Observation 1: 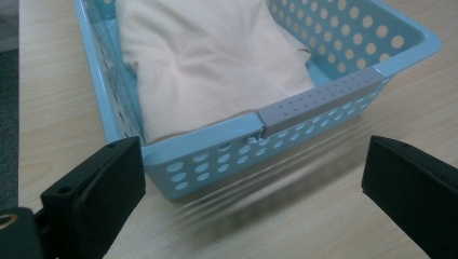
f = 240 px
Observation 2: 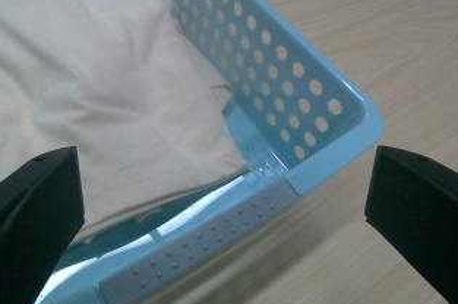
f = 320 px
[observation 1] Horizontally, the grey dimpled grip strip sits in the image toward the right.
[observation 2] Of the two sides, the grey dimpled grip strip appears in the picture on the left.
